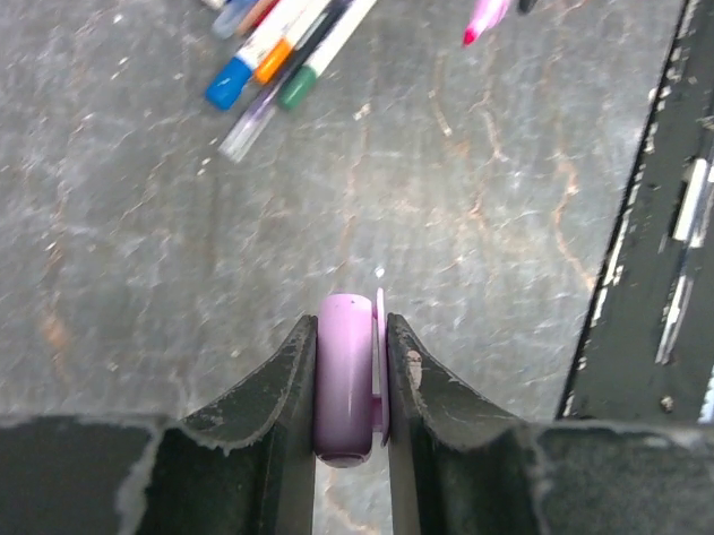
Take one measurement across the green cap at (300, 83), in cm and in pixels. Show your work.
Physical span ≈ 3.1 cm
Opposite edges: (283, 106), (312, 69)
Span in the image = √((312 − 283)² + (106 − 69)²) = 47 px
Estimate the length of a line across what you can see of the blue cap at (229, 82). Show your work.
Physical span ≈ 3.2 cm
Opposite edges: (213, 105), (244, 63)
Span in the image = √((244 − 213)² + (105 − 63)²) = 52 px
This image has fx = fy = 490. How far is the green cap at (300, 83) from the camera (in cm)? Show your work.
Distance from the camera = focal length × physical span / span in the image = 490 × 3.1 / 47 = 32.3 cm
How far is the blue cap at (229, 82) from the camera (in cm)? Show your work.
Distance from the camera = focal length × physical span / span in the image = 490 × 3.2 / 52 = 30.2 cm
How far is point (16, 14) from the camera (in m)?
0.28
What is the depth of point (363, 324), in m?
0.13
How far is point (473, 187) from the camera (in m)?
0.35
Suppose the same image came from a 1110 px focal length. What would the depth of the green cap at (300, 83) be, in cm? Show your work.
Distance from the camera = focal length × physical span / span in the image = 1110 × 3.1 / 47 = 73.2 cm
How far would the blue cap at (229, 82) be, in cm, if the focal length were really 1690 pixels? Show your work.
Distance from the camera = focal length × physical span / span in the image = 1690 × 3.2 / 52 = 104.0 cm
